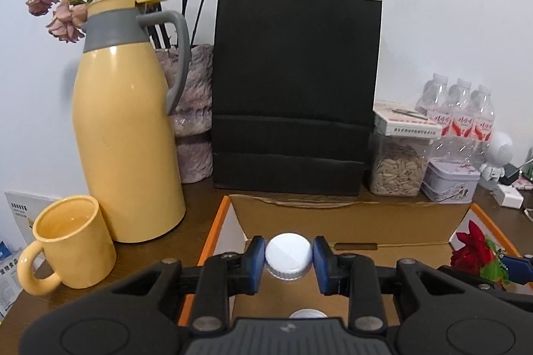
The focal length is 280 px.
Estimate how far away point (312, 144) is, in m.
0.434
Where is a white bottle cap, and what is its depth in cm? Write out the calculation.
Location: (288, 255)
Endpoints: (288, 232), (288, 281)
Size in pixels = 281 - 232 = 49 px
Actual size ~ 2.7 cm
Distance = focal length * actual size / size in pixels = 280 * 2.7 / 49 = 15.4 cm
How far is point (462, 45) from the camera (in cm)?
44.1
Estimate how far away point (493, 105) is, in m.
0.493
